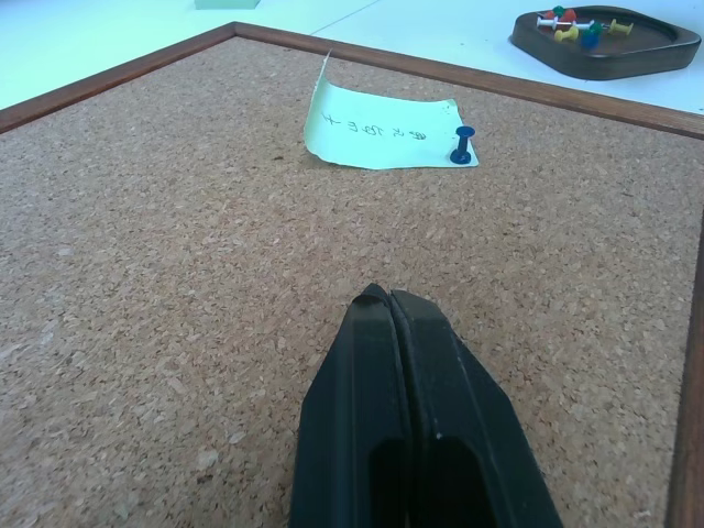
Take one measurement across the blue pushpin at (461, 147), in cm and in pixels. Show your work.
Physical size ≈ 1.6 cm
Opposite edges: (459, 164), (465, 125)
Size in the image = √((465 - 459)² + (164 - 125)²) = 39 px
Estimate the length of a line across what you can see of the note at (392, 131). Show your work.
Physical size ≈ 8.2 cm
Opposite edges: (311, 99), (477, 165)
Size in the image = √((477 - 311)² + (165 - 99)²) = 179 px
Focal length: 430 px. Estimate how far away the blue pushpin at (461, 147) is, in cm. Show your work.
Distance = focal length · physical size / size in the image = 430 · 1.6 / 39 = 17.6 cm
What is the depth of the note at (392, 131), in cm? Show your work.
Distance = focal length · physical size / size in the image = 430 · 8.2 / 179 = 19.7 cm
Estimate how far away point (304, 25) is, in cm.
33.0
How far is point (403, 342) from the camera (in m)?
0.07
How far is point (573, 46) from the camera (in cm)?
25.3
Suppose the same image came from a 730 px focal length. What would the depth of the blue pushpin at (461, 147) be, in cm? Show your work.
Distance = focal length · physical size / size in the image = 730 · 1.6 / 39 = 29.9 cm
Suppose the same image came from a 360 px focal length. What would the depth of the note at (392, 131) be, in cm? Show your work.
Distance = focal length · physical size / size in the image = 360 · 8.2 / 179 = 16.5 cm
